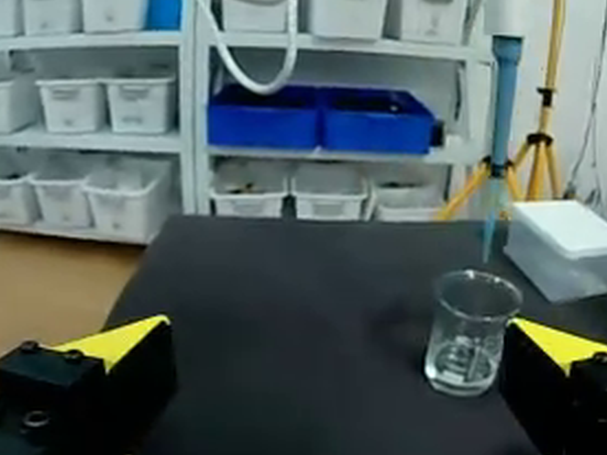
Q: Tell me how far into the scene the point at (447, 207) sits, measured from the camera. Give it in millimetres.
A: 1720
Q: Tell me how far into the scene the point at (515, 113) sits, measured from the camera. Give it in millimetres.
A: 2148
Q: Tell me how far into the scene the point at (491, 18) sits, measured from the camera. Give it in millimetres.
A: 224
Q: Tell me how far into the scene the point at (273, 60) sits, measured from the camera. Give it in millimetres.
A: 2107
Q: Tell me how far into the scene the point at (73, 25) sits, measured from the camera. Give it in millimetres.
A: 1586
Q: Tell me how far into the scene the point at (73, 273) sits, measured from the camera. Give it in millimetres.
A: 1802
